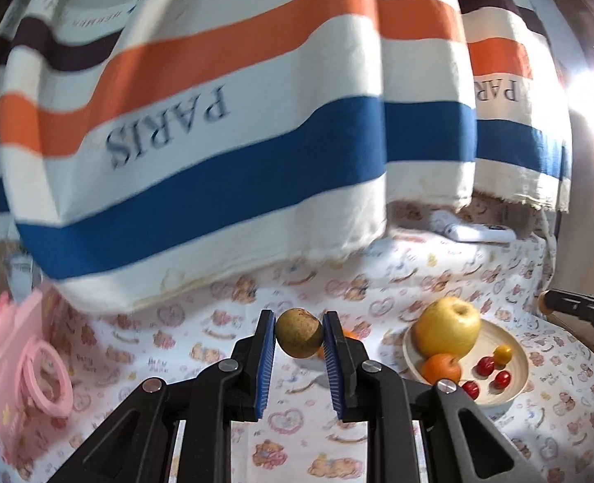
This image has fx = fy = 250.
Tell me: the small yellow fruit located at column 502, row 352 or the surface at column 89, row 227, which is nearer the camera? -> surface at column 89, row 227
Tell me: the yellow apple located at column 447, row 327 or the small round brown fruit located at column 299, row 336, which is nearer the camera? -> small round brown fruit
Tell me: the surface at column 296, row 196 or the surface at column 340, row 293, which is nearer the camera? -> surface at column 296, row 196
